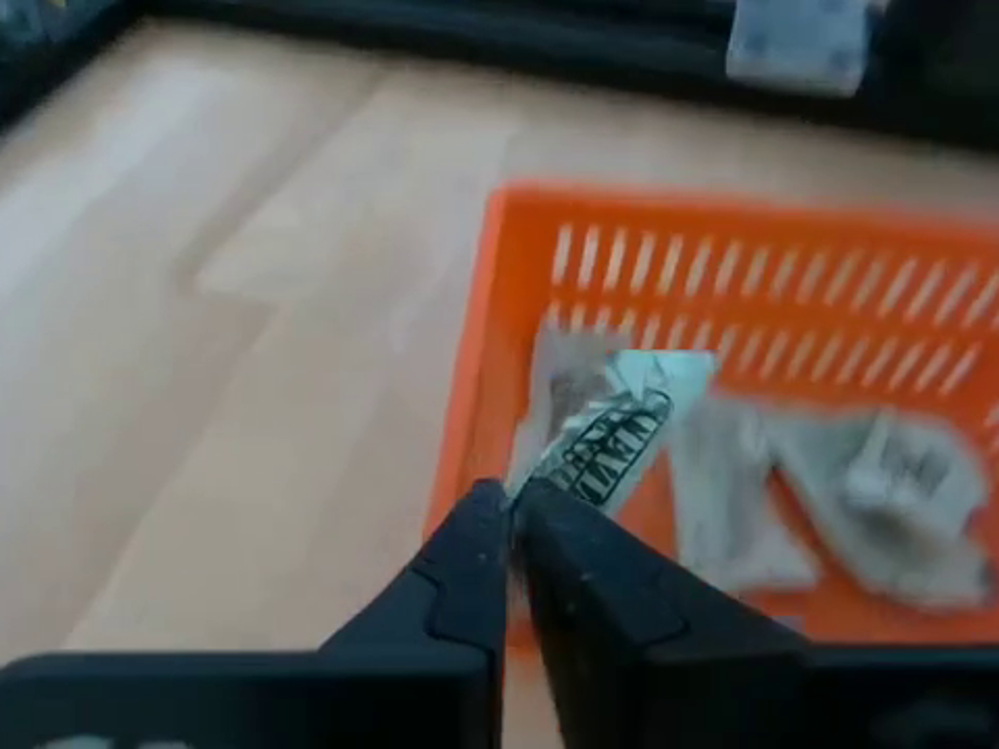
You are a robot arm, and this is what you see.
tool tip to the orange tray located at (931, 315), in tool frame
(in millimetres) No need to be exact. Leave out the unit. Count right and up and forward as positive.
111, 14, 66

